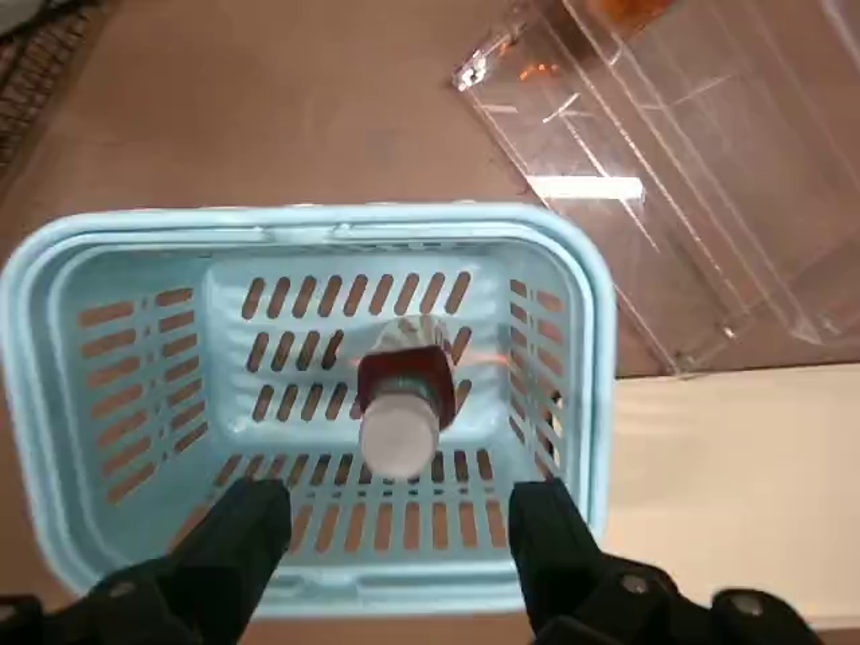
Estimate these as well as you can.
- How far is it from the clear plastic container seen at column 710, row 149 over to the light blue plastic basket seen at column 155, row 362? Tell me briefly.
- About 463 mm.
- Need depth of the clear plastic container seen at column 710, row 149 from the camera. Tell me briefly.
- I'd say 424 mm.
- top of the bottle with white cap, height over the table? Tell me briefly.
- It reaches 205 mm.
